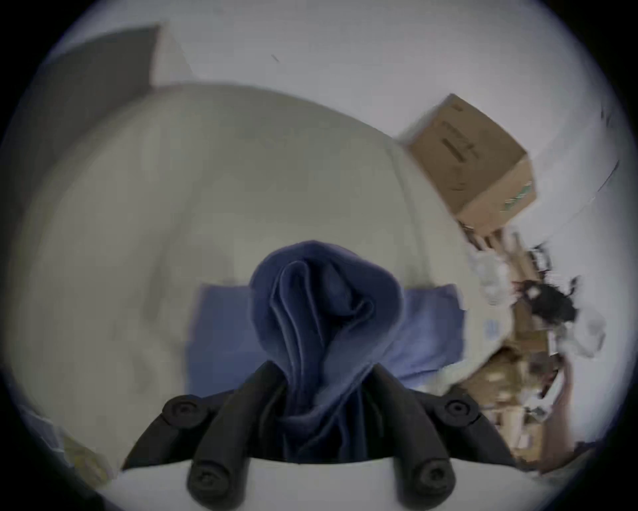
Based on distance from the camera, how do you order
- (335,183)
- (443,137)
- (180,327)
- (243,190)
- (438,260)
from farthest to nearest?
(443,137) → (438,260) → (335,183) → (243,190) → (180,327)

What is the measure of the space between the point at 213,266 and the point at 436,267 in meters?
0.542

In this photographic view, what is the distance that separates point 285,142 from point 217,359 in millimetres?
470

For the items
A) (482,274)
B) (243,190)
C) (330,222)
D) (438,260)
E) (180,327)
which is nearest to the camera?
(180,327)

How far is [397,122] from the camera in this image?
0.859 metres

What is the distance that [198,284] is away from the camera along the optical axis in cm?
18.6

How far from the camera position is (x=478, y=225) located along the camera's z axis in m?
0.784

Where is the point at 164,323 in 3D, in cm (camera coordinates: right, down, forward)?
(-16.2, 7.0, 14.7)

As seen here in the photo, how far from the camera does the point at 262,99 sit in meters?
0.523

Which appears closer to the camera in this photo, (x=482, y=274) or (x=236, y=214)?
(x=236, y=214)

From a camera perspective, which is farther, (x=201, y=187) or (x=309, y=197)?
(x=309, y=197)

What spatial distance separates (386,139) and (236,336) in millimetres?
1233

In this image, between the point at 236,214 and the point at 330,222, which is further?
the point at 330,222

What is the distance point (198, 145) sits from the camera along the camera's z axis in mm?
282

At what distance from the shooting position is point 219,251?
21.7cm

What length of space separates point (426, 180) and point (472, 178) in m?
0.274

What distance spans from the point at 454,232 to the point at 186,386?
40.45 inches

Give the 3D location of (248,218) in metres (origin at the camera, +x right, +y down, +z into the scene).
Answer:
(-0.104, -0.056, 0.261)

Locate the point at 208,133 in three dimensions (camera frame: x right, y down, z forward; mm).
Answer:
(-243, -268, 310)

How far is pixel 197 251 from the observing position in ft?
0.664

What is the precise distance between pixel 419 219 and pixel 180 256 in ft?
2.122

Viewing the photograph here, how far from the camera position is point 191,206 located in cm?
22.4

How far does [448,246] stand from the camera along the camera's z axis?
0.618 meters
